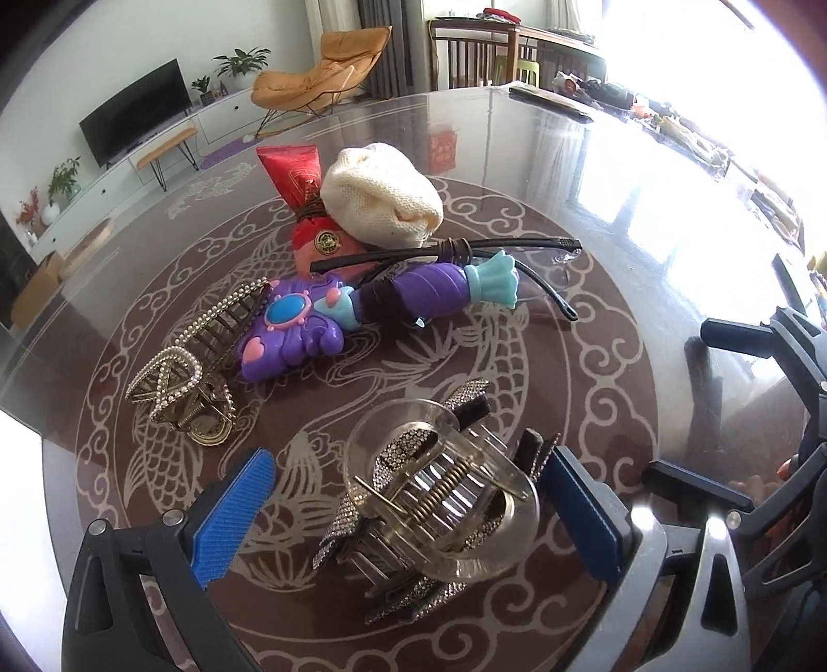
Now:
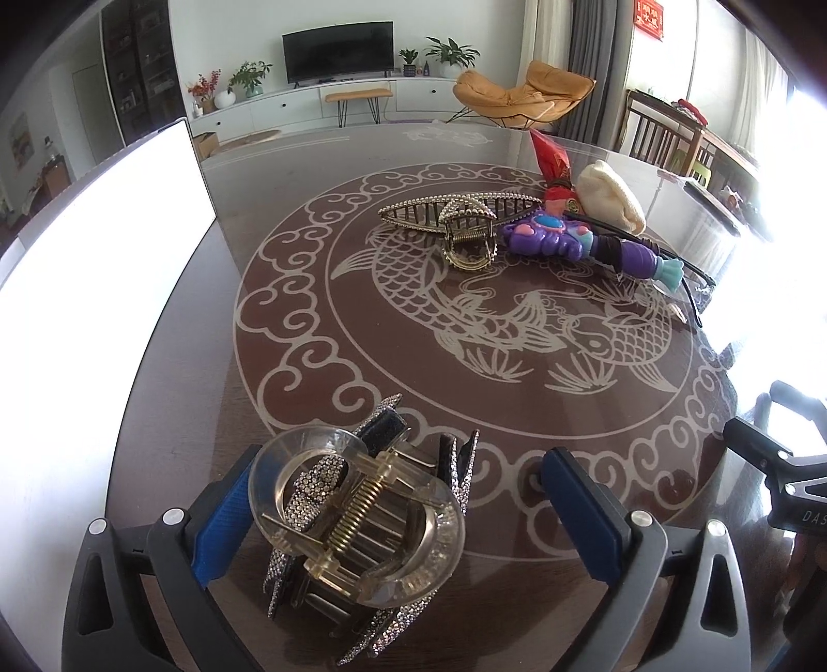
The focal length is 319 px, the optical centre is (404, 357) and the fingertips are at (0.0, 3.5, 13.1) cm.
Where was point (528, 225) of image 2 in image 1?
[258, 336]
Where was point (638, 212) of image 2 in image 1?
[420, 200]
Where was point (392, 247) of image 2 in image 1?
[152, 439]
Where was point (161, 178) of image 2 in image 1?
out of view
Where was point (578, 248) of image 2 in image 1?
[330, 334]
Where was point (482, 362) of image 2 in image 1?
[269, 575]
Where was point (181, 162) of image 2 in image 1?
out of view
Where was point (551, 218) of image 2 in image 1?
[291, 296]
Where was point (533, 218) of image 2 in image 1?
[266, 313]
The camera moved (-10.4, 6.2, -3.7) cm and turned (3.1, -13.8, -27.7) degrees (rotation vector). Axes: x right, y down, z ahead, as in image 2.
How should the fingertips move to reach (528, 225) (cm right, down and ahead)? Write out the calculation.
Same point in image 1: (258, 336)
Lens distortion: too large to triangulate
Estimated depth ≈ 18.3 cm
Right of the camera ≈ 8.1 cm
Down from the camera ≈ -8.6 cm
From the fingertips = (right, down, depth) - fingertips = (8.1, -8.6, 18.3) - (0.0, 3.5, 13.1) = (8.1, -12.1, 5.2) cm
Would the fingertips close on that exact spot? no
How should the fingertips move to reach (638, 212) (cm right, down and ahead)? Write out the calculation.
Same point in image 1: (420, 200)
Lens distortion: too large to triangulate
Estimated depth ≈ 17.5 cm
Right of the camera ≈ 17.9 cm
Down from the camera ≈ -11.1 cm
From the fingertips = (right, down, depth) - fingertips = (17.9, -11.1, 17.5) - (0.0, 3.5, 13.1) = (17.9, -14.6, 4.4) cm
Would the fingertips close on that exact spot? no
